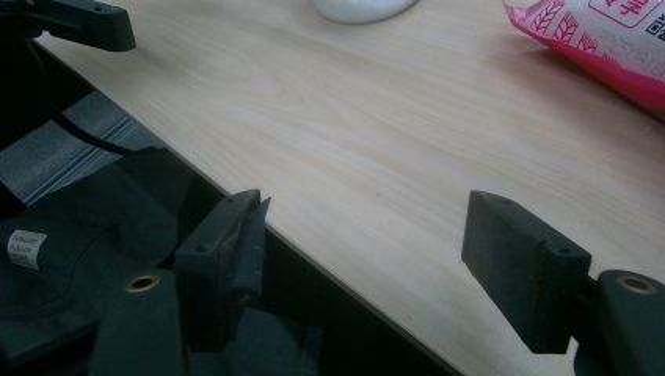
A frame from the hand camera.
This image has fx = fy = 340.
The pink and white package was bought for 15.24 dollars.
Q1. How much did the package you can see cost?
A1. It cost 15.24 dollars.

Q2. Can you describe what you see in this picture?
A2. My open black gripper jaws are over the edge of a light wood-grain table, with a pink and white package and part of a white object at the top, and dark fabric below the table.

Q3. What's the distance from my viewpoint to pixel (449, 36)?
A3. Estimated at 194 mm.

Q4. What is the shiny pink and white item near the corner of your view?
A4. A plastic package with printed text

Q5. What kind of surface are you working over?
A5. A light wood-grain tabletop

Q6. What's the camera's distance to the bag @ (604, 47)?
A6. Depth: 134 mm.

